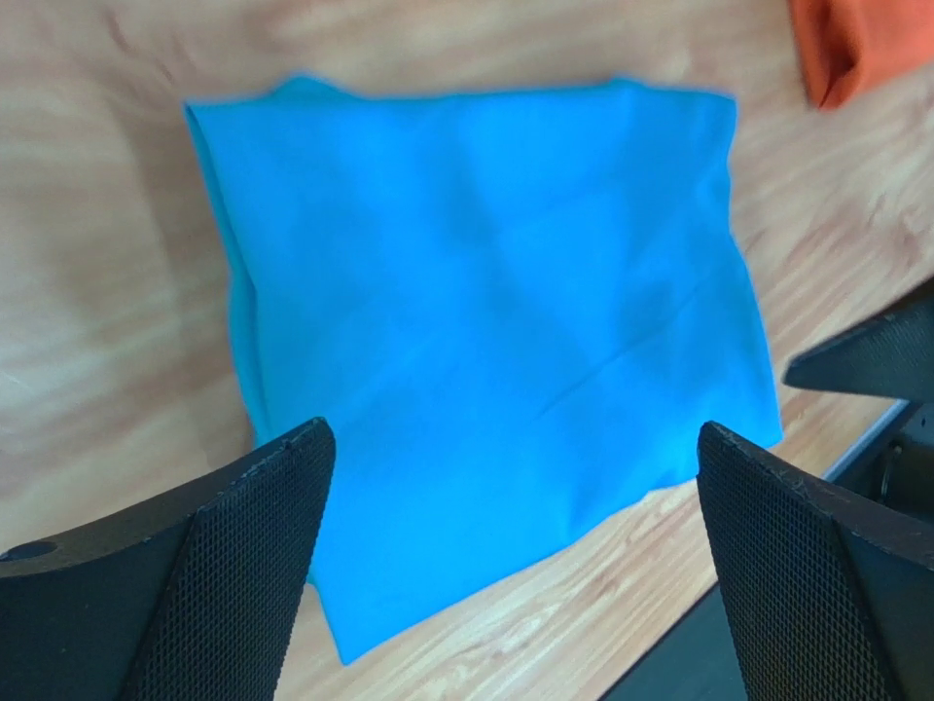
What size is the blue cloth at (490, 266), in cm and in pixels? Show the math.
Real span ~ 18.5 cm
Edges: (458, 96), (546, 556)
Span in pixels = sqrt((546 - 458)**2 + (556 - 96)**2) = 468 px
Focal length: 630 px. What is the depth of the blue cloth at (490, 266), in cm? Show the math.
Depth = focal length * real span / span in pixels = 630 * 18.5 / 468 = 24.9 cm
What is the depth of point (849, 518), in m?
0.09
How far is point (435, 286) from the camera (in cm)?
24.0
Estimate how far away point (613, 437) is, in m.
0.28
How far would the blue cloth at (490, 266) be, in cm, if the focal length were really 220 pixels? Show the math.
Depth = focal length * real span / span in pixels = 220 * 18.5 / 468 = 8.7 cm
